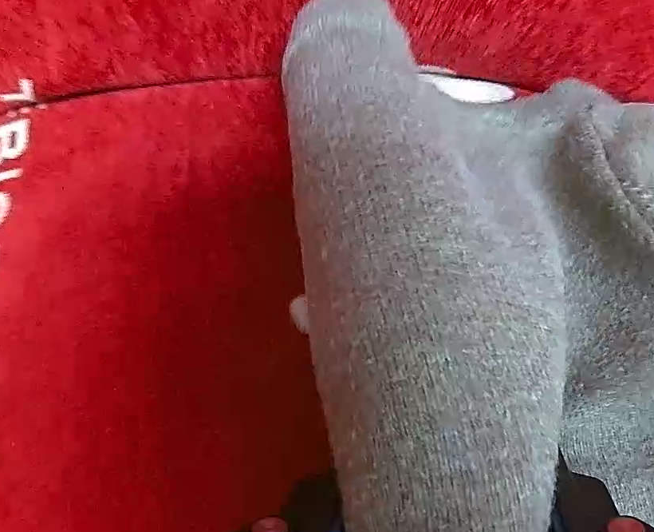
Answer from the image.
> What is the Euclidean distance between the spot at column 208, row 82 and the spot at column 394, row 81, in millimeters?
156 mm
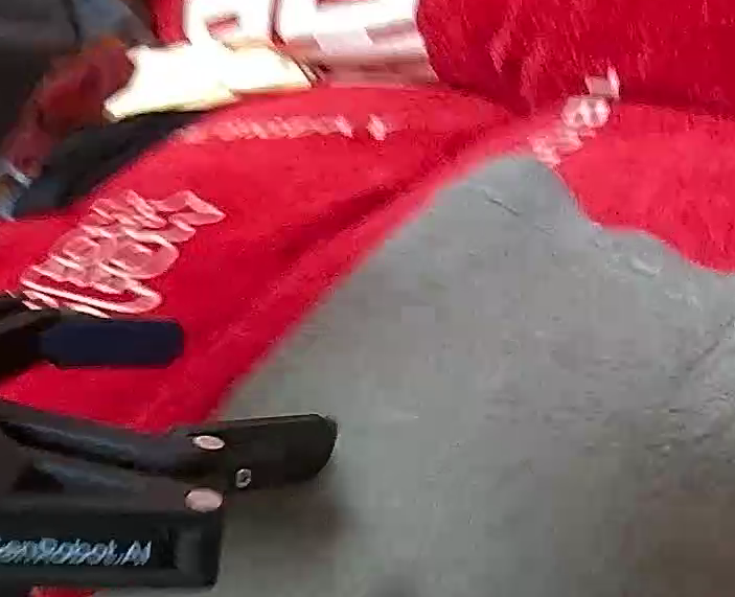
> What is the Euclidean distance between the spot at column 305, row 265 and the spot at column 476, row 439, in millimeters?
245 mm
